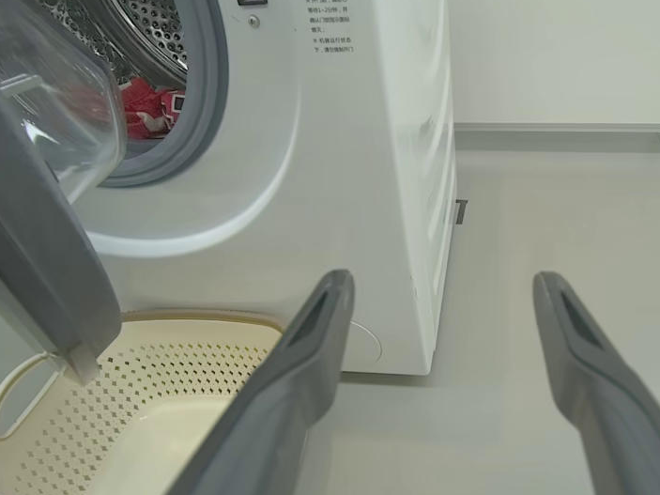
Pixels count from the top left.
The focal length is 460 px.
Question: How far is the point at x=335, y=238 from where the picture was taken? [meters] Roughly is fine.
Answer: around 0.44 m

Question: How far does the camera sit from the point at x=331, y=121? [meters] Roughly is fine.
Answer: around 0.37 m

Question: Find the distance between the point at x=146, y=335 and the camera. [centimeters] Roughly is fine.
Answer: around 58 cm

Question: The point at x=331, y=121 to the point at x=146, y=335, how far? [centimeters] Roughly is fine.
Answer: around 36 cm

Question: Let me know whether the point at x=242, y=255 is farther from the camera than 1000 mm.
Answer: no

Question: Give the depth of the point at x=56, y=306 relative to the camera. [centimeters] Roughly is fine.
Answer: around 25 cm

